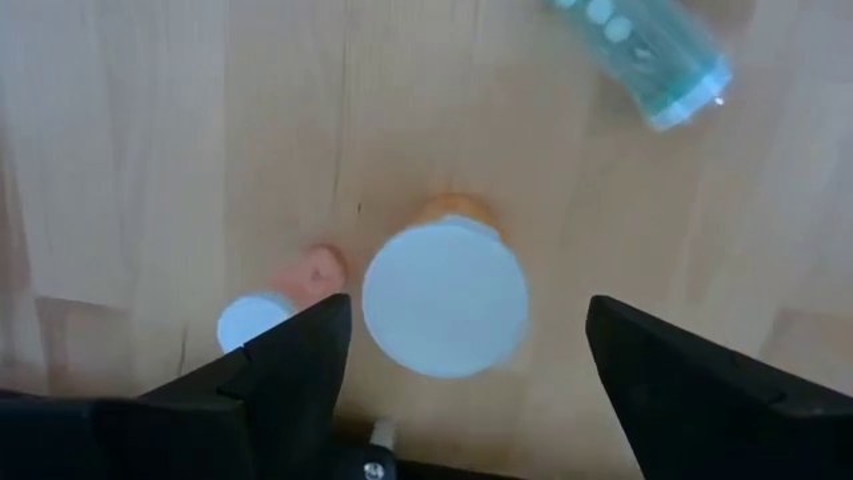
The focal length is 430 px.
(1) does the gripper need to shift left to line up with the small pinkish bottle @ column 267, row 314
Return a boolean.
Solution: True
(2) What move in the plane perpendicular to the gripper's axis makes the tool tip face the orange medicine bottle @ column 444, row 296 head-on, in millimeters? Roughly is fine. Leave out the unit. Positive means right and down.
Solution: [-6, -2]
(3) How far into the scene is the small pinkish bottle @ column 267, row 314, counting from the camera, in millimeters? Roughly is fine. Leave out the unit.
Solution: 127
(4) tcp to the orange medicine bottle @ column 444, row 296 along the approach axis, how far
(Unit: millimeters) Roughly is fine. Leave out the unit.
Solution: 8
